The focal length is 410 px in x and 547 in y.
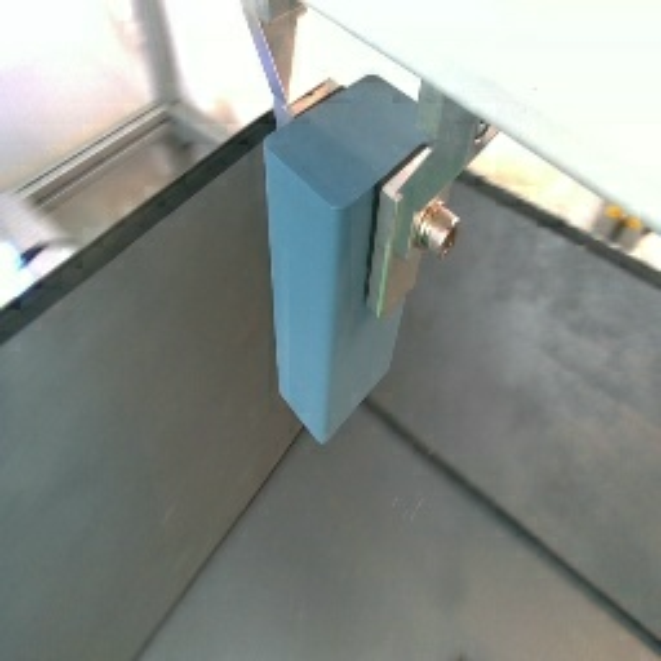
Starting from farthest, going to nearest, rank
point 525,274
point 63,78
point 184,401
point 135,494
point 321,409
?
point 63,78 > point 525,274 > point 184,401 > point 135,494 > point 321,409

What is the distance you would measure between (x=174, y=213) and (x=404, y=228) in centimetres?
29.3

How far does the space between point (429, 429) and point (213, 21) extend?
2.222 feet

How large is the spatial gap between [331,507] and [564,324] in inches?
10.08

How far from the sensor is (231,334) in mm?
388

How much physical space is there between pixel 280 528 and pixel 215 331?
0.155 metres

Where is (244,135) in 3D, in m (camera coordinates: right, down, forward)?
(-0.085, -0.161, 0.438)

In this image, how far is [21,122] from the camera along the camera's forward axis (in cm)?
71.0

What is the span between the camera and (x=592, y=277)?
364mm

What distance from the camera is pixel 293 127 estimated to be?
127 mm

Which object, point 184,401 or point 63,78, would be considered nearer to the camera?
point 184,401

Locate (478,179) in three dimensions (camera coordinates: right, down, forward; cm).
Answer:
(16.0, -11.9, 41.3)

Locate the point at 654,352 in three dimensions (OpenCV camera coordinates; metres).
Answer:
(0.284, 0.012, 0.343)

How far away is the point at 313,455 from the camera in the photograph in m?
0.428

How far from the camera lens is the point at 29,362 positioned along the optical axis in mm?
294

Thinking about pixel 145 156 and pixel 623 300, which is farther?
pixel 145 156

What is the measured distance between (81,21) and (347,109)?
0.844 m

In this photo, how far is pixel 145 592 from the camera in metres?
0.335

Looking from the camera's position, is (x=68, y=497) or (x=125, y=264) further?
(x=125, y=264)

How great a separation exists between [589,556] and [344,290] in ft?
1.189

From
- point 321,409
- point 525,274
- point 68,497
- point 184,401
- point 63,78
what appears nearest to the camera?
point 321,409

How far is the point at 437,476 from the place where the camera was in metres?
0.418

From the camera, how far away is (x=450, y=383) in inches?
16.33
